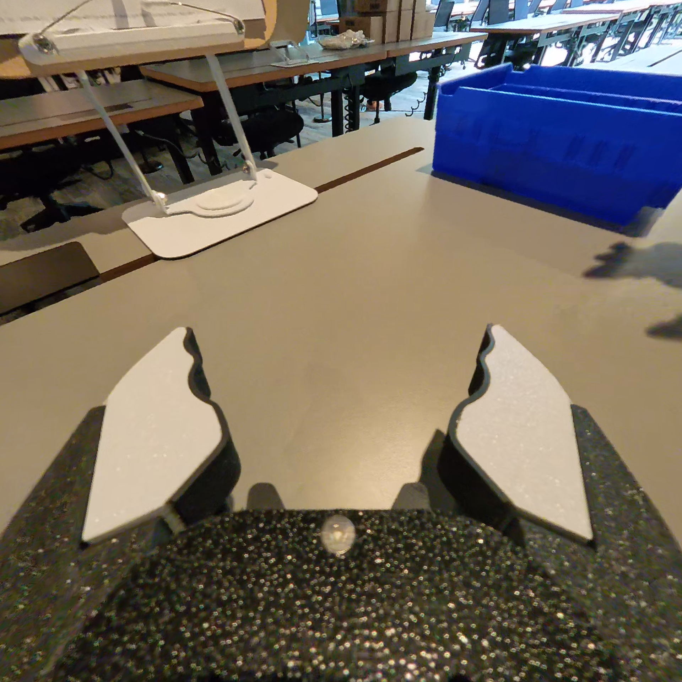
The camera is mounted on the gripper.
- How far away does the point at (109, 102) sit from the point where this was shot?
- 1230 millimetres
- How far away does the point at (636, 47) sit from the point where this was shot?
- 4428 millimetres
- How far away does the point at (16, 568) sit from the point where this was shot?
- 48 millimetres
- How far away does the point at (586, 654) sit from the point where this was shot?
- 39 millimetres
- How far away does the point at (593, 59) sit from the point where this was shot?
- 4097 millimetres
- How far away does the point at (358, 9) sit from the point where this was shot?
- 1991 millimetres
